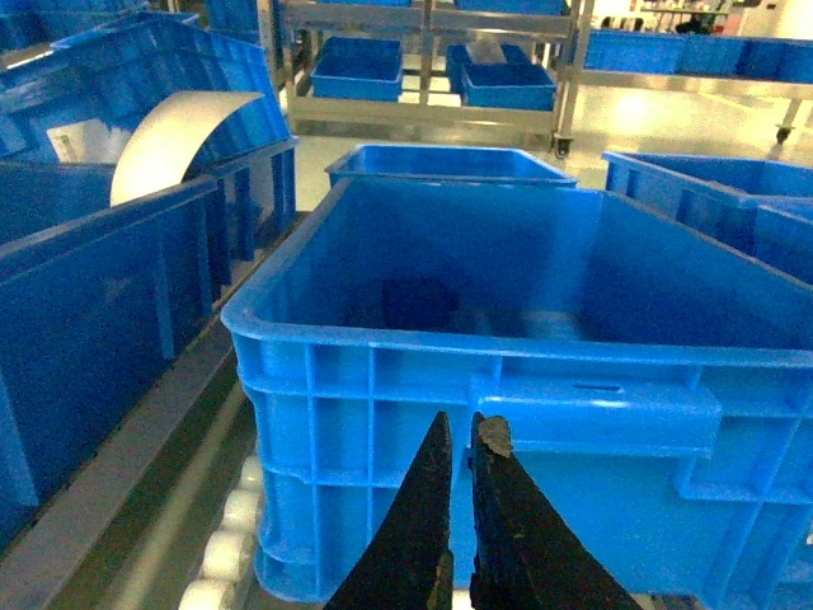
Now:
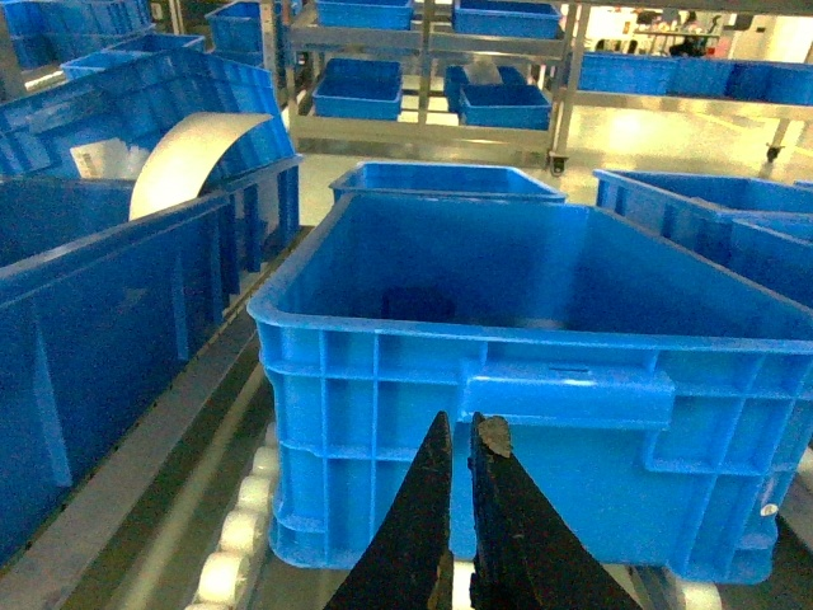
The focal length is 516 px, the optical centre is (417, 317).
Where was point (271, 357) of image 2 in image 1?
[249, 373]
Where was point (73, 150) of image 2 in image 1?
[50, 132]
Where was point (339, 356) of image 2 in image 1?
[329, 372]
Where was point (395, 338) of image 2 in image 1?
[394, 352]
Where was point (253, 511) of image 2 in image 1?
[239, 529]
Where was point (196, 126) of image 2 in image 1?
[179, 105]
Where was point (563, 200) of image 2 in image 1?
[574, 184]
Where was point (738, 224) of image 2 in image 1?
[764, 210]
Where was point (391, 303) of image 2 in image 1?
[391, 294]
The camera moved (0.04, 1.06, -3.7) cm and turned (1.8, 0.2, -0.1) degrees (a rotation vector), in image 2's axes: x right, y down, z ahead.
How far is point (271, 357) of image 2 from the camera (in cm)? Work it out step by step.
Match in image 1: (249, 373)
Lens distortion: small
With the camera's turn undone = (249, 373) rotated by (-1.8, -0.2, 0.1) degrees = (246, 389)
Disparity in y = 389 - 357 = 32 px
Pixels from centre = 389 - 317 = 72 px
Depth = (focal length × move down - pixels from centre × move ahead) / disparity = (516 × 1.06 - 72 × (-3.7)) / 32 = (546.96 - (-266.4)) / 32 = 813.36 / 32 = 25.4 cm
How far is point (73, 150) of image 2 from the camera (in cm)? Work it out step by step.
Match in image 1: (50, 132)
Lens distortion: small
With the camera's turn undone = (50, 132) rotated by (-1.8, -0.2, 0.1) degrees = (52, 149)
Disparity in x = 52 - 73 = -21 px
Pixels from centre = 52 - 417 = -365 px
Depth = (focal length × move right - pixels from centre × move ahead) / disparity = (516 × 0.04 - (-365) × (-3.7)) / (-21) = (20.64 - 1350.5) / (-21) = -1329.86 / (-21) = 63.3 cm
